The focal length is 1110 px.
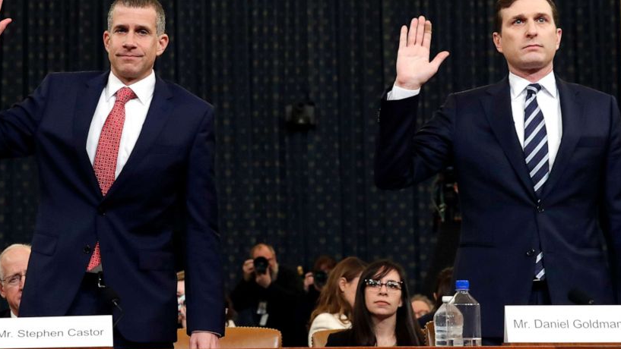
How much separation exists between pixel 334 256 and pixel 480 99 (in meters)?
6.95

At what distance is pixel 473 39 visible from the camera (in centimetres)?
994

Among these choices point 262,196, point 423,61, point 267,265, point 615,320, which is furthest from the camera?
point 262,196

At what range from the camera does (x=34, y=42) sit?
9.84 meters

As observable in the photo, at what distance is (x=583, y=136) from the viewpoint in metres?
2.74

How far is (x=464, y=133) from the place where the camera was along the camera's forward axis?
2838 mm

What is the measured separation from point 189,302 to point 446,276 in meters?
2.75

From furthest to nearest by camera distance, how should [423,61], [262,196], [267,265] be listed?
[262,196], [267,265], [423,61]

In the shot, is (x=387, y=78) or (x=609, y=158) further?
(x=387, y=78)

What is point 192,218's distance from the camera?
278cm

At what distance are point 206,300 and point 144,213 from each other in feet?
0.87

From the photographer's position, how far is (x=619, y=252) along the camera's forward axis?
8.92 ft

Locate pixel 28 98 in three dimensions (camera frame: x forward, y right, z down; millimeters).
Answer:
(2795, -715, -194)

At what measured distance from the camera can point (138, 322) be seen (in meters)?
2.66

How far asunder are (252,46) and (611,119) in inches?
288

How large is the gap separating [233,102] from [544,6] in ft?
23.6

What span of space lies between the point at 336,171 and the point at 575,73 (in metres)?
2.31

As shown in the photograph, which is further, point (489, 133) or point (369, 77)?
point (369, 77)

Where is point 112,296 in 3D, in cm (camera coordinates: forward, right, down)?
(258, -46, 29)

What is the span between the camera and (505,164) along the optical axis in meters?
2.73

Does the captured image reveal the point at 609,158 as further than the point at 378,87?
No

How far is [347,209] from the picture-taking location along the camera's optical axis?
986cm

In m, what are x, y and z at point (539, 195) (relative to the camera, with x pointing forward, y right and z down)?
(2.70, 0.56, 0.05)
